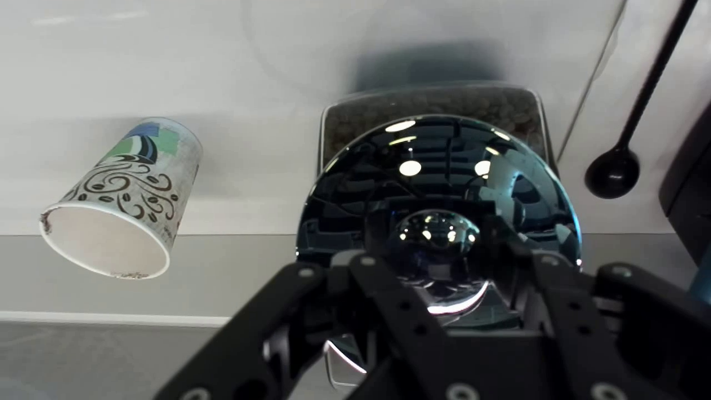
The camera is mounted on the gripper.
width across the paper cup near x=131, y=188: 80 mm
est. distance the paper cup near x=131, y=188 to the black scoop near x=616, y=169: 377 mm
